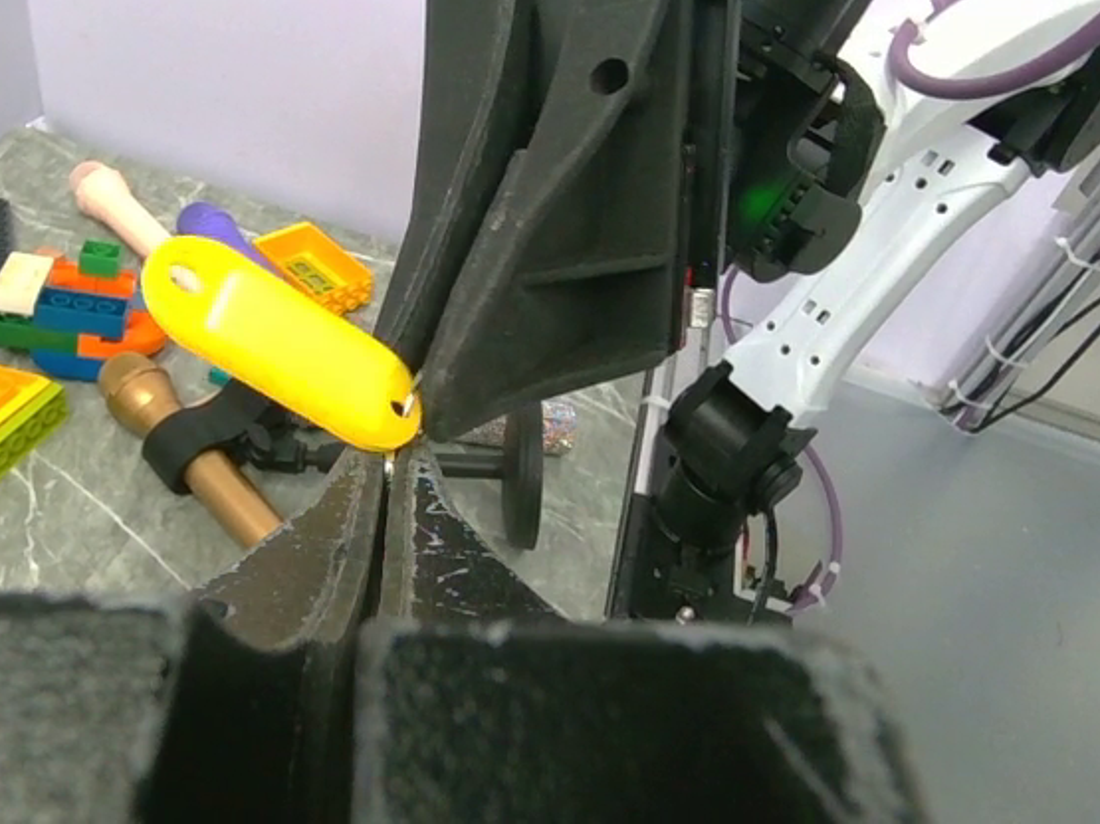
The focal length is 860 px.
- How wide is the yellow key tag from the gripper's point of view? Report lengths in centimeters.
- ~1.5 centimeters.
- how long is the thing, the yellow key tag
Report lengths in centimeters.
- ~4.9 centimeters.
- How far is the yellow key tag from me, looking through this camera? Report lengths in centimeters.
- ~12.4 centimeters.
